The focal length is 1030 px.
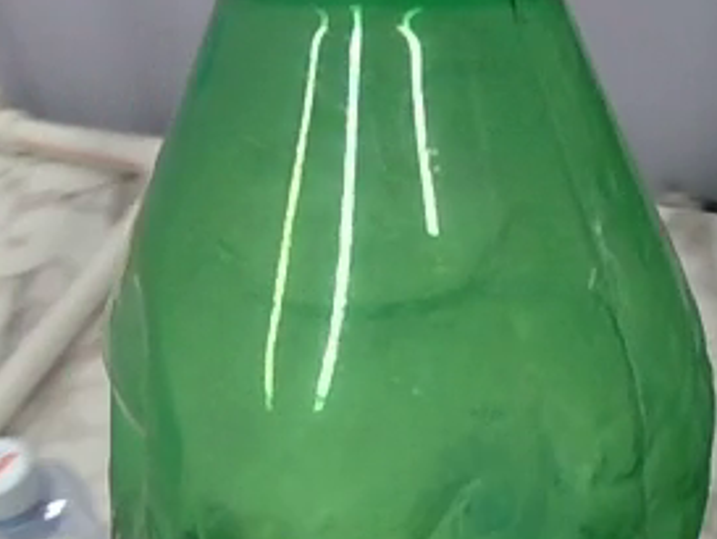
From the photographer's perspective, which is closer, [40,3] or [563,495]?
[563,495]

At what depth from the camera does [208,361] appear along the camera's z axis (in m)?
0.076

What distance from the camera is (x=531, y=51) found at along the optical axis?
74 millimetres

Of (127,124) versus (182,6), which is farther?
(127,124)

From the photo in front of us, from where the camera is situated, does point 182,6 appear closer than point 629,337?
No

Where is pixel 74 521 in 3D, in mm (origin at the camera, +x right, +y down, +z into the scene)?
(-128, 114, 467)

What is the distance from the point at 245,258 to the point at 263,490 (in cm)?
1.6

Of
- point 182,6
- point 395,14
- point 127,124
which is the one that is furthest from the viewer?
point 127,124

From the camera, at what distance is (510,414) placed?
0.072 metres

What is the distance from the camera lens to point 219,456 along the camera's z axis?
0.247 feet

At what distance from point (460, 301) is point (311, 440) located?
0.047ft

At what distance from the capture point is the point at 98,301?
0.759 m

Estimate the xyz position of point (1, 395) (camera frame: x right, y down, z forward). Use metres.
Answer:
(-0.230, 0.083, 0.683)

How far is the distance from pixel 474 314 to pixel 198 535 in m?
0.027

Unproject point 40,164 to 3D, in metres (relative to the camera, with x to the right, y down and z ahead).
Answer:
(-0.259, -0.083, 0.895)

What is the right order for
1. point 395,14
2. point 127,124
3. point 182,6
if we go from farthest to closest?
1. point 127,124
2. point 182,6
3. point 395,14

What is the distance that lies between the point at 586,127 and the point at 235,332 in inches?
1.18

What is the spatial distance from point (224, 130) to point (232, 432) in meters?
0.021

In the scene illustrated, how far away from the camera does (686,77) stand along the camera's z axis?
0.781 metres

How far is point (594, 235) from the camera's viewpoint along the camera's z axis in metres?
0.076

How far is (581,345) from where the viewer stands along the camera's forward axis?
74 mm

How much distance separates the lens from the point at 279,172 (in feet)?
0.239
